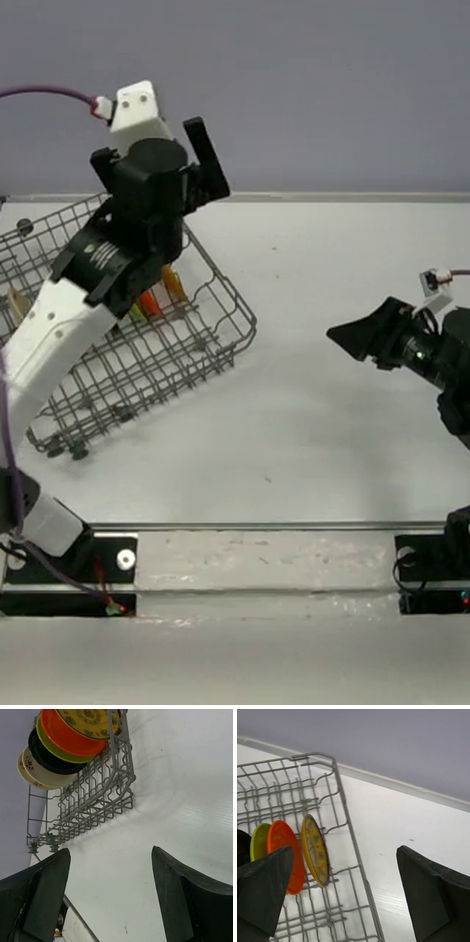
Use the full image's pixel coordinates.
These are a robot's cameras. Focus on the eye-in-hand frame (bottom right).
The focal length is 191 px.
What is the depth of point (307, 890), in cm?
41.5
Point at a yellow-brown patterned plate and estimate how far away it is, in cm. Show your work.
Location: (315, 850)
Endpoints: (305, 816), (324, 885)
Apparent span = sqrt((324 - 305)^2 + (885 - 816)^2) = 72 px
Actual span ≈ 14.1 cm
Distance from the camera = focal length * actual span / apparent span = 191 * 14.1 / 72 = 37.4 cm
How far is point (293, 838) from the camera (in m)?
0.41
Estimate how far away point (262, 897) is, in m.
0.10
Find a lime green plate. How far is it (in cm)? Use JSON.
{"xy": [258, 840], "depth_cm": 32.6}
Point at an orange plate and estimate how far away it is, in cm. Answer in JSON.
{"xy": [283, 833], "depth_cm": 37.4}
